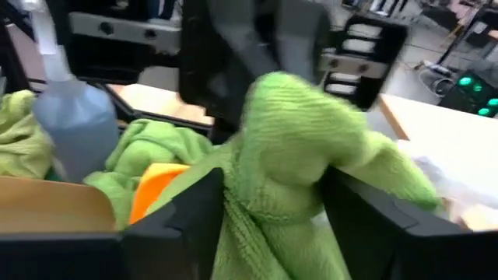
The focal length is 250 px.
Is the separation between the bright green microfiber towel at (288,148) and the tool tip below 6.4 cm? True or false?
True.

